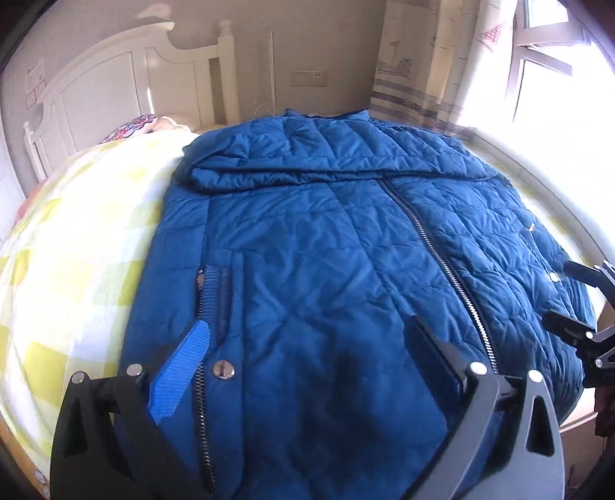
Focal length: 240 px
Input: What's the distance to the surface at (339,88) from the camera position in inches?
Output: 39.2 inches
Input: Tell me the distance between the camera and the surface at (233,188). In inches, please.
Output: 9.6 inches
Input: So how far is the surface at (217,272) from the surface at (233,188) in inches?
Output: 4.4 inches
Input: Judging from the image, how far is the surface at (236,150) from the surface at (339,88) in inches?
Output: 42.3 inches
Input: Is the surface at (399,424) more than 7 inches from where the picture was taken? (Y/N)
Output: N
Input: the depth at the surface at (157,280) in inches?
Output: 6.4 inches
Input: Estimate the real-world distance between the surface at (269,124) and the surface at (157,280). In inches, please.
Output: 10.3 inches
Input: Does the surface at (236,150) appear closer to the camera than the surface at (269,124) in this picture? (Y/N)
Output: Y
